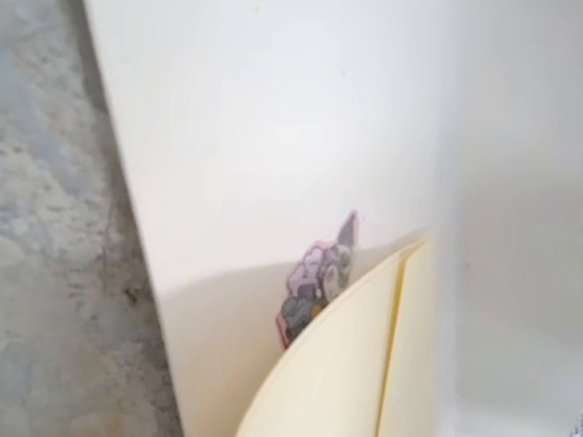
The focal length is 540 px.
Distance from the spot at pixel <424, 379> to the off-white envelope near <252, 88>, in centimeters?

9.2 centimetres

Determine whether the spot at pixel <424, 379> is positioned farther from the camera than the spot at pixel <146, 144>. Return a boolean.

true

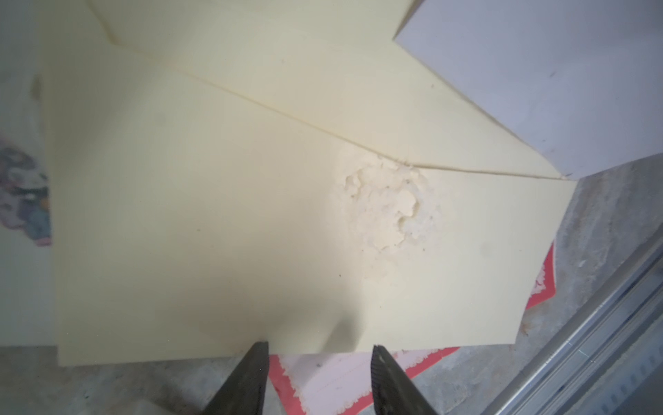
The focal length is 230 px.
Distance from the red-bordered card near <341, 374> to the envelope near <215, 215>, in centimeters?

9.5 centimetres

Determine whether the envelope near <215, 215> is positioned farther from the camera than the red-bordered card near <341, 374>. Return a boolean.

false

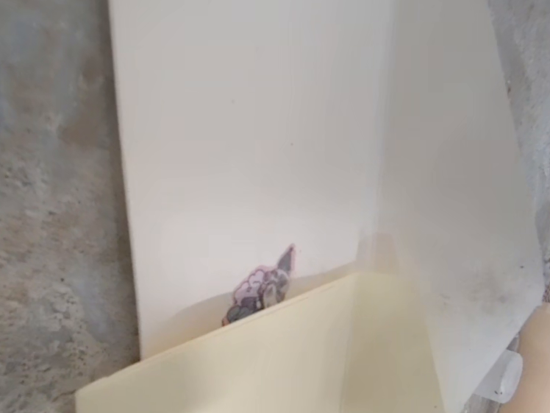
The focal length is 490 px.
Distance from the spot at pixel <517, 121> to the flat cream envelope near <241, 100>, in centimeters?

19.6 centimetres

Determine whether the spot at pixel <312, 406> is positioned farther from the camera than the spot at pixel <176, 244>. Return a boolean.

true

